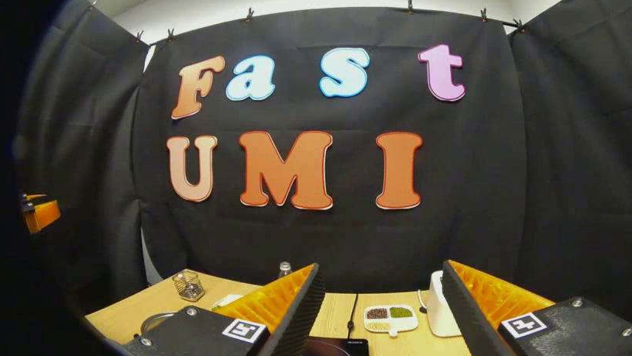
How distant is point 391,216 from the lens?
816 mm

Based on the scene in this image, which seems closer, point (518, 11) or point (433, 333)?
point (433, 333)

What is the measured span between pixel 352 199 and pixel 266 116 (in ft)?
1.490

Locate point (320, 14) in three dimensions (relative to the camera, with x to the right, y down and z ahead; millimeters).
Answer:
(-26, -762, 859)

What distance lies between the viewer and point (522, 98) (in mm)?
731

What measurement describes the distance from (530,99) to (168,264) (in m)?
1.800

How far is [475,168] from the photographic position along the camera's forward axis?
75.3cm

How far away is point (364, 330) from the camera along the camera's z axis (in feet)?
1.994

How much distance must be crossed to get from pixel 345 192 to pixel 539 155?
2.484ft

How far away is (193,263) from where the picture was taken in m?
0.987

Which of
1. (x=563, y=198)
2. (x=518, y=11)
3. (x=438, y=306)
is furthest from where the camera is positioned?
(x=518, y=11)

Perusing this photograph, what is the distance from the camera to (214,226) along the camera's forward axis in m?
0.955

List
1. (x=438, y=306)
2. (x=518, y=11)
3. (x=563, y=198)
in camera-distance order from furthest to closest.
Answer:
(x=518, y=11), (x=563, y=198), (x=438, y=306)

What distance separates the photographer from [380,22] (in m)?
0.813

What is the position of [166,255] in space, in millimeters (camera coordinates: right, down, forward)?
(-737, 405, 1006)

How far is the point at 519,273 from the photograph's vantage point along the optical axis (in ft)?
2.329

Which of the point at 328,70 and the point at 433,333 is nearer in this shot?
the point at 433,333

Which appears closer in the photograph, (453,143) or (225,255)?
(453,143)

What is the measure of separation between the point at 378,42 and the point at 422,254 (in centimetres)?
90.2

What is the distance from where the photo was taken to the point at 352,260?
84.8cm

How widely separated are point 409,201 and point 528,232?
52.2cm

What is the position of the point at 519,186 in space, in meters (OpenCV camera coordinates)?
(0.733, 0.038, 0.714)

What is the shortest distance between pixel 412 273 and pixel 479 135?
614 mm
